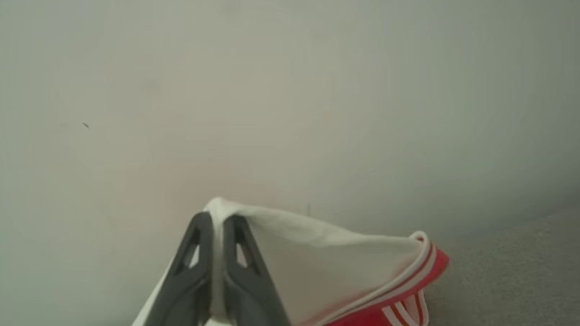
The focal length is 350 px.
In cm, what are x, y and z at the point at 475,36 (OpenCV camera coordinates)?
(16.2, -11.2, 34.7)

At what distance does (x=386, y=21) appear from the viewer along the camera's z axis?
0.339m

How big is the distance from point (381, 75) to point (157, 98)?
234mm

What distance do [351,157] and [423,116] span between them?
0.267 ft

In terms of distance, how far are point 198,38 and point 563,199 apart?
346 millimetres

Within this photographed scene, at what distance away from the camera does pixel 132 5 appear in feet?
1.093

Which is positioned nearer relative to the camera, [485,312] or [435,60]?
[485,312]

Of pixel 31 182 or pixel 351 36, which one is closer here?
pixel 351 36

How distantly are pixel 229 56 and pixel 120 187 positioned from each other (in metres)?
0.224

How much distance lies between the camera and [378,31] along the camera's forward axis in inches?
13.50

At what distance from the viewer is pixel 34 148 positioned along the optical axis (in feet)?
1.294

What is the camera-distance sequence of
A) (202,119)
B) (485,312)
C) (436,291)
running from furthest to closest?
(202,119), (436,291), (485,312)

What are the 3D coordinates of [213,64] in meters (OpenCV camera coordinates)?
(-0.080, -0.102, 0.365)

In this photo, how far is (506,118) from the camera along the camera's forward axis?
1.254 feet

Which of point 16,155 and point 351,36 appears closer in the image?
point 351,36

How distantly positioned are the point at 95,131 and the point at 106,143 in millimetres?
19

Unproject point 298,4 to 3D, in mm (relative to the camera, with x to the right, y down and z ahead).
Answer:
(7, -144, 334)

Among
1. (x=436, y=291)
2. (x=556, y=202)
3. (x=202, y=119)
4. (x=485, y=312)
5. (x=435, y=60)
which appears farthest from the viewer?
(x=202, y=119)

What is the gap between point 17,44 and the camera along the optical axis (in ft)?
1.107

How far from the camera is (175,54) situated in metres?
0.358

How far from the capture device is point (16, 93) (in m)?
0.361

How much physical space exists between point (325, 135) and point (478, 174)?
0.554ft

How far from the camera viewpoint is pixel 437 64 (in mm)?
357
